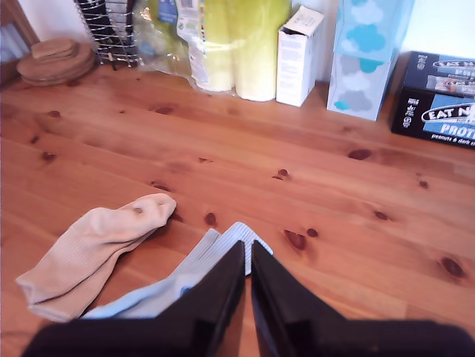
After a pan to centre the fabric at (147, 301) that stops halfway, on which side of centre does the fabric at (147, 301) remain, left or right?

left

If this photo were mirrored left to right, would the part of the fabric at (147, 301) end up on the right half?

yes

